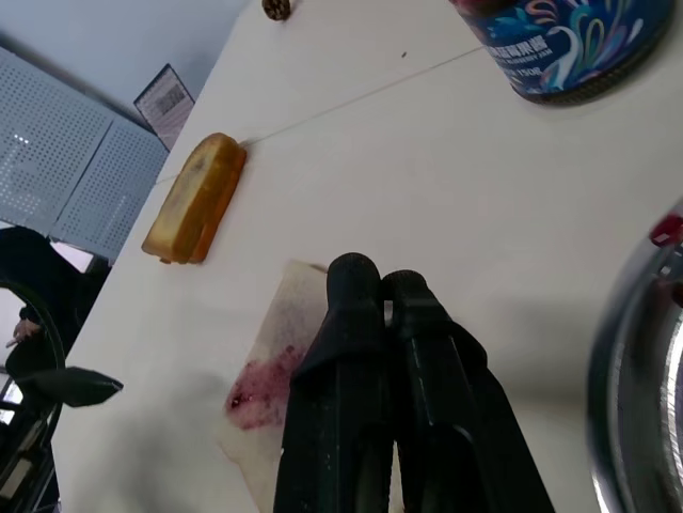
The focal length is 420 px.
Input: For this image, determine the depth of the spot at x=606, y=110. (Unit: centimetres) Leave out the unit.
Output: 16.0
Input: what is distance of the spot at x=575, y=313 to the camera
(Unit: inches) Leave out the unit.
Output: 5.3
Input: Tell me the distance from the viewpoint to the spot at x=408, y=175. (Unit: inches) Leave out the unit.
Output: 9.0
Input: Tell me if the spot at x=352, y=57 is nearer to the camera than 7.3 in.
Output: No
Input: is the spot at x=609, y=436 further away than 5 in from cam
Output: No
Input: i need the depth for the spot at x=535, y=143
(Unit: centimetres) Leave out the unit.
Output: 17.6
